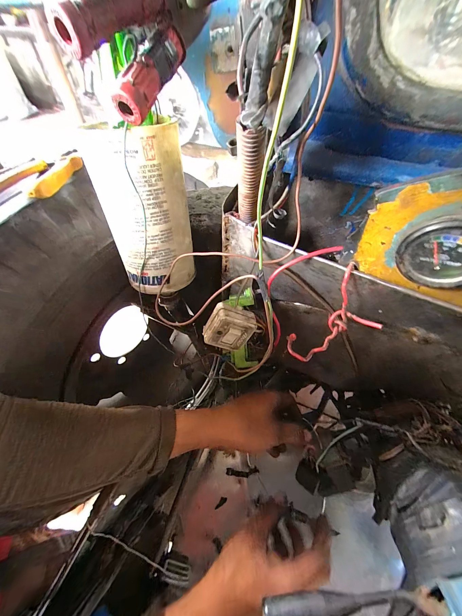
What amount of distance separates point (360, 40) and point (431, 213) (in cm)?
12.9

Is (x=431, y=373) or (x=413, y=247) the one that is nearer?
(x=413, y=247)

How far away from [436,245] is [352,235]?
5.6cm

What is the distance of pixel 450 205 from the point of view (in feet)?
0.497

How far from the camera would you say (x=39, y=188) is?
0.687 feet

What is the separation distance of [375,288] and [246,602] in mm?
335

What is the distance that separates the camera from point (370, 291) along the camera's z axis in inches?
8.79

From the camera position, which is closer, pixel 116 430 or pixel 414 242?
pixel 414 242

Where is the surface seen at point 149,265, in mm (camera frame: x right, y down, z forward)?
(-89, -46, 261)

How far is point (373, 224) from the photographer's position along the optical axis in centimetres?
18.4

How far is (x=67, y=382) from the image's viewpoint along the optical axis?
0.337 meters

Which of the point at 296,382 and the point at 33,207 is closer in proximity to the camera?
the point at 33,207

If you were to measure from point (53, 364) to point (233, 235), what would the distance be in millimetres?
277

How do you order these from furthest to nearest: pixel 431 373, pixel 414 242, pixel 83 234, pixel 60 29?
pixel 431 373
pixel 83 234
pixel 414 242
pixel 60 29

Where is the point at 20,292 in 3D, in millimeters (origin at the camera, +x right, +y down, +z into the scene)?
(-213, -16, 242)

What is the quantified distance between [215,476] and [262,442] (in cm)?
52.0

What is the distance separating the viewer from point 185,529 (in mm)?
604

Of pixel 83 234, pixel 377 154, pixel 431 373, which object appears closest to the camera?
pixel 377 154

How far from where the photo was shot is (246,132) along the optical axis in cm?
15.2

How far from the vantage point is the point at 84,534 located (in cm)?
46.2

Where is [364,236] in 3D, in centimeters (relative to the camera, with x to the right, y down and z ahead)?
(10.8, -5.8, 19.4)

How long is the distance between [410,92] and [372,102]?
0.95 inches

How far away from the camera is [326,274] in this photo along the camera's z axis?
0.234 m
